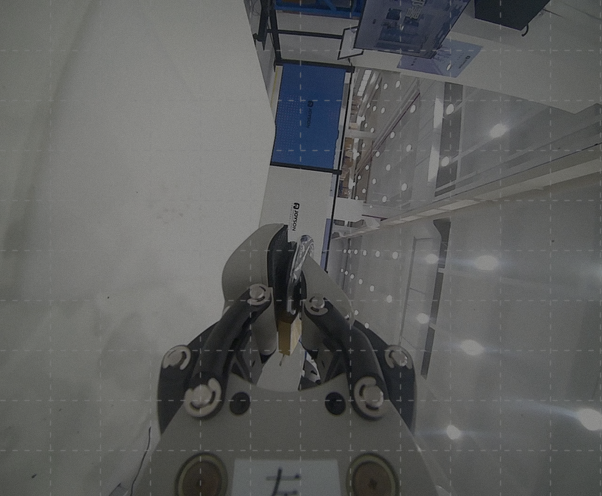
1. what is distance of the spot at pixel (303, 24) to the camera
2.6 m
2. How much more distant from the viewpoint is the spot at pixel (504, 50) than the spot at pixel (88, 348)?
2.1 m
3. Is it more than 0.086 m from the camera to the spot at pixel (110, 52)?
yes
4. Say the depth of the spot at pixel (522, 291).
5.5 m
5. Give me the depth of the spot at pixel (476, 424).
6.0 m
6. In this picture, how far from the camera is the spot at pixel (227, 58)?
0.3 m
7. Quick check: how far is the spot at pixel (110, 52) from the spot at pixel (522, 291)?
8.3 m
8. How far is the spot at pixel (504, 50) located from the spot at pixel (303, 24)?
2.4 m
